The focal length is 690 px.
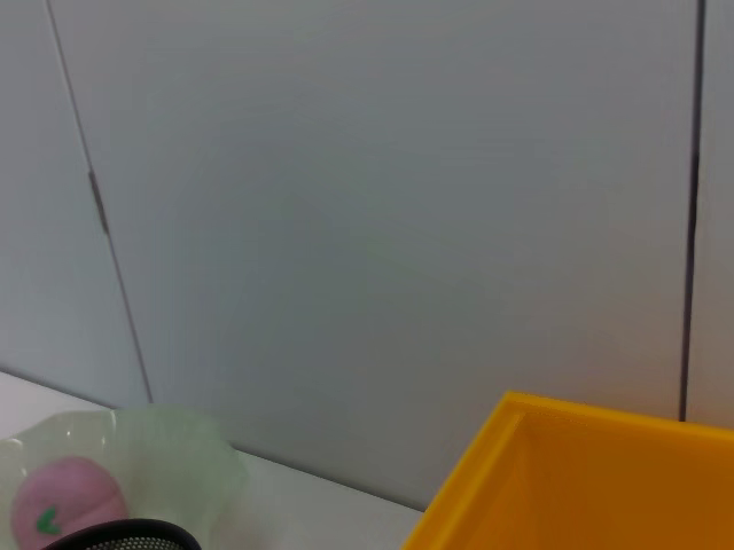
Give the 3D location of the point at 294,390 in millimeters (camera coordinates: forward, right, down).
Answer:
(474, -55, 78)

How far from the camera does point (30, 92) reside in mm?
504

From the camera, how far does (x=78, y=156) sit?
0.50 m

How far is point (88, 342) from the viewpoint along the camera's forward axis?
0.58m

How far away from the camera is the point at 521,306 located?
361mm

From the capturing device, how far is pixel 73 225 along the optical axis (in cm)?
53.5

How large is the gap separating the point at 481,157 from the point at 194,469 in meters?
0.28

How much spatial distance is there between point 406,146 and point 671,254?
0.14 m

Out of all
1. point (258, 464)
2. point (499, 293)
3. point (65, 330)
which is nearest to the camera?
point (499, 293)

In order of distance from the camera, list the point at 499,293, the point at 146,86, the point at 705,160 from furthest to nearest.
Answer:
the point at 146,86, the point at 499,293, the point at 705,160

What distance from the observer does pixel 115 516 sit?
42.3cm

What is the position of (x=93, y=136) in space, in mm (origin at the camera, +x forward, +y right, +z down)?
(482, -193, -96)

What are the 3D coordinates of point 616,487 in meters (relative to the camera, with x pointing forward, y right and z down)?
(0.335, 0.116, 0.101)

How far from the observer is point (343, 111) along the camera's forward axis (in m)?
0.37

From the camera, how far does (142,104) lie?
0.44m

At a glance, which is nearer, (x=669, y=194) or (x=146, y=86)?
(x=669, y=194)

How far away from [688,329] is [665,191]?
66 mm

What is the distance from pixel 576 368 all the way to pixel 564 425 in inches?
1.31

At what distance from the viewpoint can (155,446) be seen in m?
0.47

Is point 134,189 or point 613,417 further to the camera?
point 134,189

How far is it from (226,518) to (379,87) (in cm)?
29.0

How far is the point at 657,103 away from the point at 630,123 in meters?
0.01
